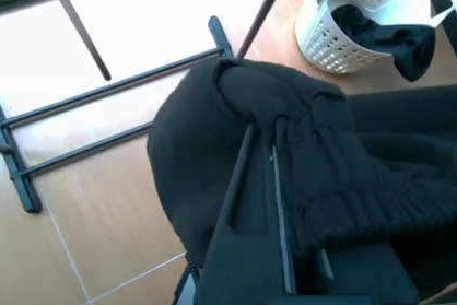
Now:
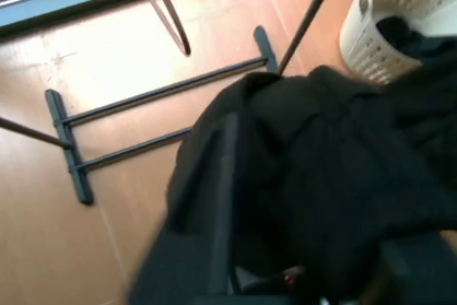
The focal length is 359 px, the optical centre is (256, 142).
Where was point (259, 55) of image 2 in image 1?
[215, 46]
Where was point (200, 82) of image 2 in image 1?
[152, 77]
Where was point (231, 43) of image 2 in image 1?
[185, 33]
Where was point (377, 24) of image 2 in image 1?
[333, 13]
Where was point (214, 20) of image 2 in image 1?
[166, 9]
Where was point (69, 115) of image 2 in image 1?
[7, 116]
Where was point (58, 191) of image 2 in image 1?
[0, 201]
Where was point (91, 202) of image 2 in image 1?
[39, 211]
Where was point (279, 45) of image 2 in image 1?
[235, 35]
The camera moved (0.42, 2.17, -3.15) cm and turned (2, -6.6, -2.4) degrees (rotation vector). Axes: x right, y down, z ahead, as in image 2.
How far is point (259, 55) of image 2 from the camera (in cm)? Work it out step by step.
Same point in image 1: (215, 46)
Lens distortion: small
Without the rotation = (215, 46) rotated by (-2, 6.6, 2.4) degrees = (260, 59)
Disparity in y = 59 - 55 = 4 px, too small to triangulate
Depth ≈ 133.7 cm
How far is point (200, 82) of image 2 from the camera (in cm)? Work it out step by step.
Same point in image 1: (152, 77)
Lens distortion: small
Without the rotation = (152, 77) rotated by (-2, 6.6, 2.4) degrees = (198, 88)
Disparity in y = 88 - 82 = 6 px, too small to triangulate
Depth ≈ 129.0 cm
